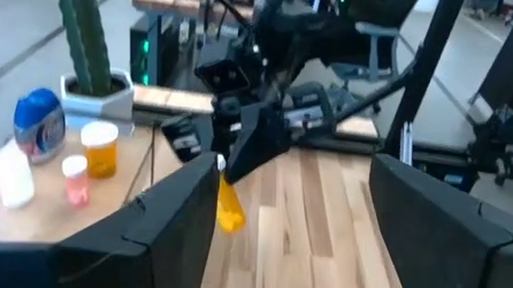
Looking at a transparency of this image from the side where it reads correctly, is the cactus to the right or left?
[A] right [B] left
=> [B] left
If the image is given a quarter turn counterclockwise, would the orange medicine bottle at (231, 214) end up above or below the cactus?
[A] above [B] below
=> [A] above
Shifting the orange medicine bottle at (231, 214) which way, right or left in the camera view, would widen the horizontal gap between it and the blue jar?
[A] right [B] left
=> [A] right
If every pixel's y were replaced by height minus y, which side would the blue jar land on, right or left?
[A] right [B] left
=> [B] left
If the image is covered over from the top downward, is the cactus hidden before the blue jar?
[A] yes [B] no
=> [A] yes
Suppose a lens blur is added that grows stronger with distance from the camera. Which of the orange medicine bottle at (231, 214) or the cactus would be less blurred?
[A] the cactus [B] the orange medicine bottle
=> [B] the orange medicine bottle
